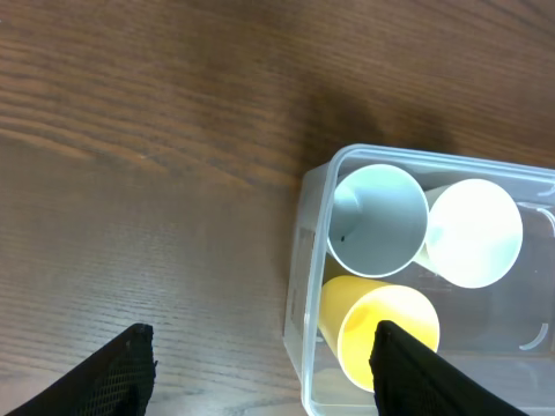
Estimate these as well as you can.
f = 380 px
how far is the white cup seen at (379, 209) away from the gripper tips
I need it in millimeters.

About 240mm.

Ignoring left-right and up-down, how far ahead of the fingers along the gripper's axis is the yellow cup seen at (363, 302) in millimeters?

About 138mm.

How far should you strafe to line up with the yellow cup seen at (363, 302) in millimeters?

Right 77mm.

Am I, at my fingertips, closer than 900mm to the container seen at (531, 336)?

Yes.

